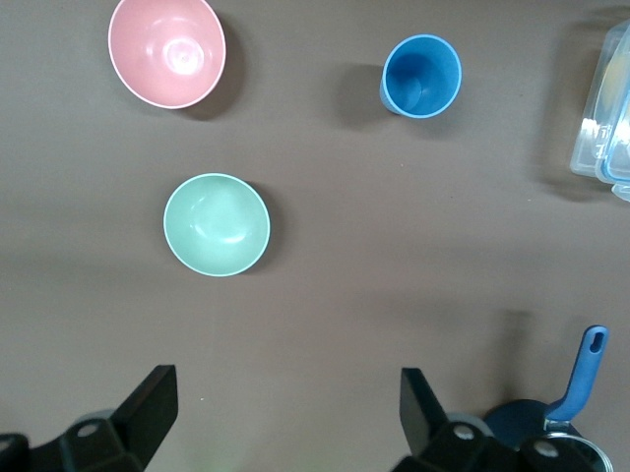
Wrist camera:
### What's the distance to the point at (335, 141) from the camera position? Use meters.
Around 0.518 meters.

### Tell me the distance from the viewpoint to the black pot near (516, 421). Use meters.
Around 0.582 meters.

### depth from camera for the point at (362, 70)
Use meters.
Around 0.497 meters.

### Distance of the point at (561, 371) from the lens? Use meters.
Around 0.604 meters.

